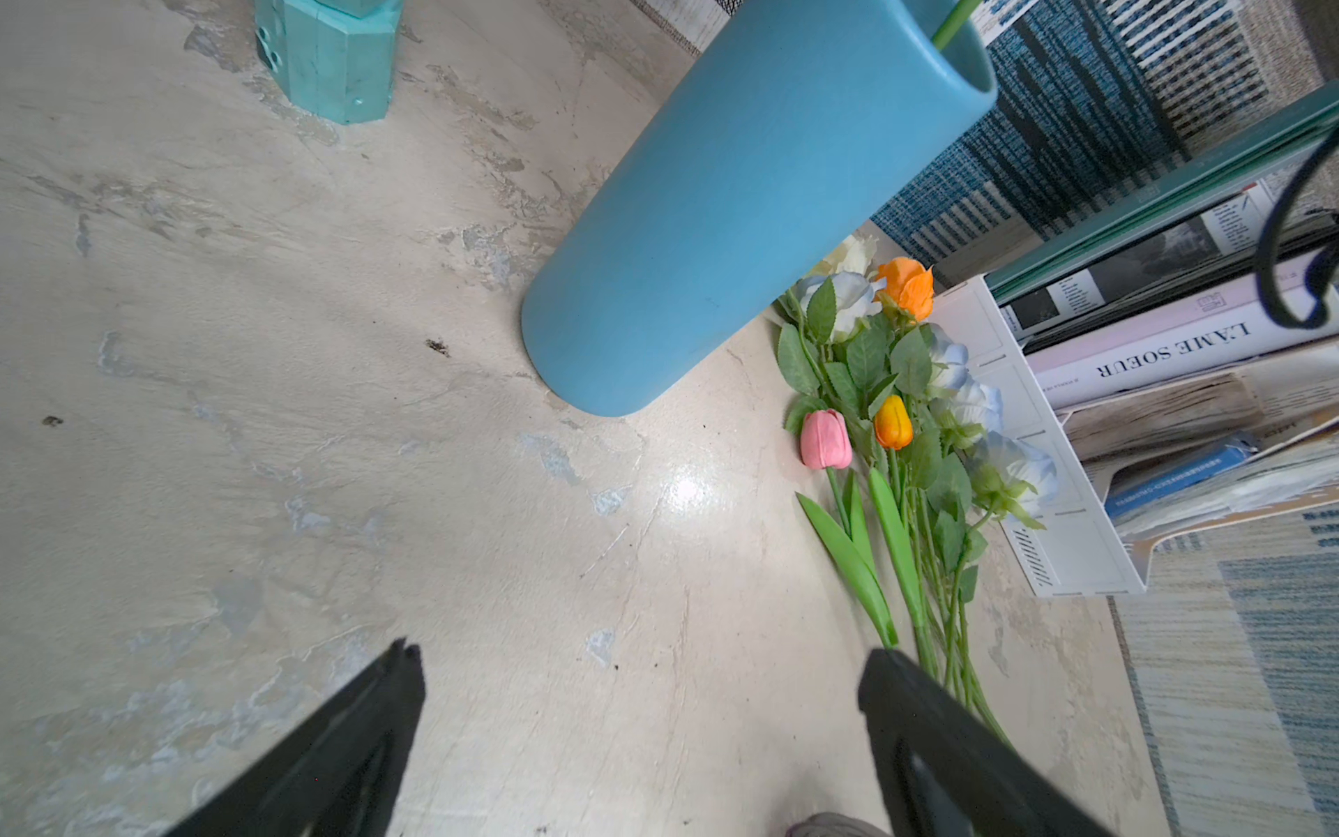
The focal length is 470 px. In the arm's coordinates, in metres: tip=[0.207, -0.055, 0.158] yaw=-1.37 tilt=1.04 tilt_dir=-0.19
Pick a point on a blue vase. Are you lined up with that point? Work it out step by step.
Blue vase: pixel (820, 102)
Going straight down, the gripper lands at: (466, 660)
Offset right in the image ≈ 0.025 m
Offset up in the image ≈ 0.129 m
Image right, in the arm's axes = (cos(yaw), sin(yaw)) = (cos(-1.37), sin(-1.37)) = (0.199, -0.980)
Image up, in the arm's axes = (-sin(yaw), cos(yaw)) = (0.980, 0.199)
Move = offset right * image right + offset up * image up = 0.025 * (0.199, -0.980) + 0.129 * (0.980, 0.199) = (0.131, 0.001) m
Target = tip + move = (0.207, -0.055) + (0.131, 0.001) = (0.338, -0.054) m
Distance to move = sqrt(0.131^2 + 0.001^2) = 0.131 m
Lined up (within 0.02 m)? 0.131 >= 0.02, so no
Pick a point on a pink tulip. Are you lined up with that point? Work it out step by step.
Pink tulip: pixel (825, 443)
Going straight down, the gripper lands at: (466, 660)
Offset right in the image ≈ 0.229 m
Offset up in the image ≈ 0.133 m
Image right, in the arm's axes = (cos(yaw), sin(yaw)) = (cos(-1.37), sin(-1.37)) = (0.199, -0.980)
Image up, in the arm's axes = (-sin(yaw), cos(yaw)) = (0.980, 0.199)
Move = offset right * image right + offset up * image up = 0.229 * (0.199, -0.980) + 0.133 * (0.980, 0.199) = (0.176, -0.198) m
Target = tip + move = (0.207, -0.055) + (0.176, -0.198) = (0.383, -0.253) m
Distance to move = sqrt(0.176^2 + (-0.198)^2) = 0.265 m
Lined up (within 0.02 m)? 0.265 >= 0.02, so no
